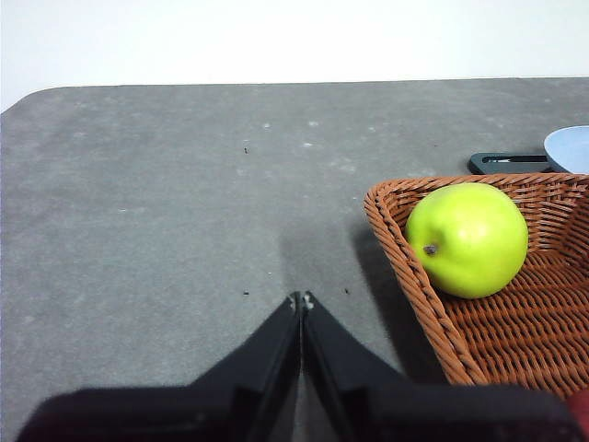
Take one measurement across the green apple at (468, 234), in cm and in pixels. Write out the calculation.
Physical span ≈ 7.2 cm
Endpoints: (442, 187), (499, 290)
Apparent span = √((499 - 442)² + (290 - 187)²) = 118 px
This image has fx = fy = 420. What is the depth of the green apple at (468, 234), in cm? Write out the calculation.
Depth = focal length · physical span / apparent span = 420 · 7.2 / 118 = 25.6 cm
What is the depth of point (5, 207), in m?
0.391
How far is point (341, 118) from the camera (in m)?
0.608
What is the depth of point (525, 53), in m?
0.774
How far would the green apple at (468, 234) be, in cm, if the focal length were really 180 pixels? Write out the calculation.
Depth = focal length · physical span / apparent span = 180 · 7.2 / 118 = 11.0 cm
